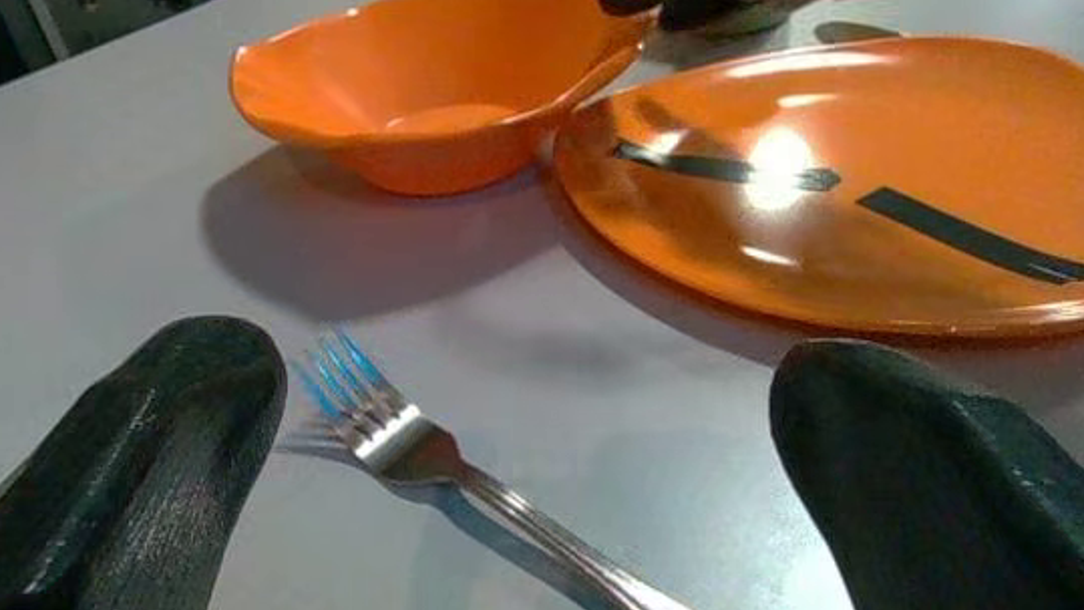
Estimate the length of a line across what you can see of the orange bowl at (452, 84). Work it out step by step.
Physical size ≈ 16.8 cm
Edge pixels: (283, 141), (646, 20)
Size in pixels = √((646 − 283)² + (141 − 20)²) = 383 px
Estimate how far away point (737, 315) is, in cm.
28.0
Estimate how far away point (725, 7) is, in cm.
32.9
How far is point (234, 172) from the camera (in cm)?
43.1
